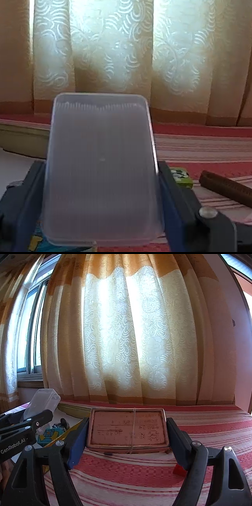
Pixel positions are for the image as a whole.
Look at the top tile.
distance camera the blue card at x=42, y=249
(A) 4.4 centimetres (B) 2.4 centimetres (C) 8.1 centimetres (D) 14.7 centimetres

D

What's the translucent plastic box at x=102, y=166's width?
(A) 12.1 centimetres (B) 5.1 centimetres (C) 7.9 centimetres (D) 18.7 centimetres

B

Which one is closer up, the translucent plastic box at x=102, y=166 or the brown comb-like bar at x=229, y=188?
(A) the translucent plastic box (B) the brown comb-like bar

A

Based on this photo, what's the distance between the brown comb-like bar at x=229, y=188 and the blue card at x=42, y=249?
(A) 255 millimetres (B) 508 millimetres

A

